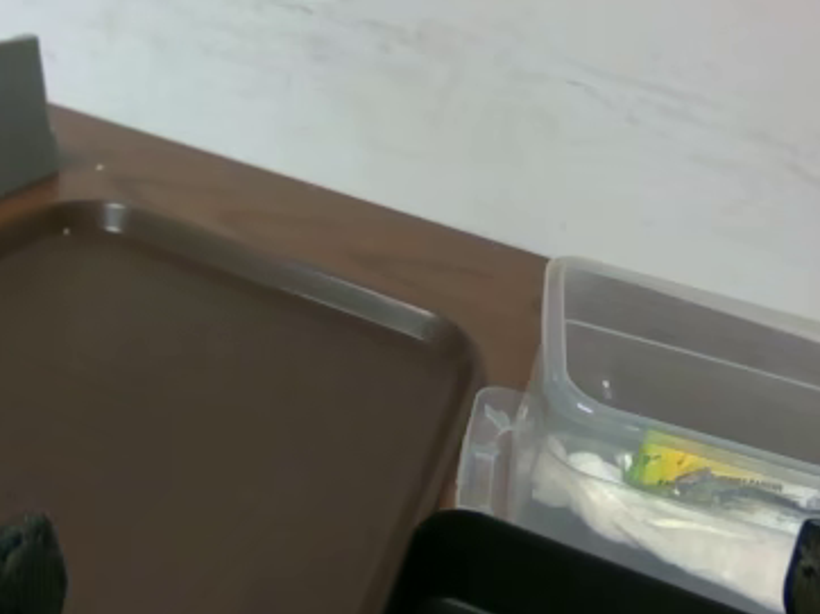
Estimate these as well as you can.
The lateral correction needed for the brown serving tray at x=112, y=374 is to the left.
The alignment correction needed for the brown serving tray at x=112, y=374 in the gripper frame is 15.2 centimetres to the left and 10.8 centimetres down.
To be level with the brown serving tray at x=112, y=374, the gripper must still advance 24.6 centimetres.
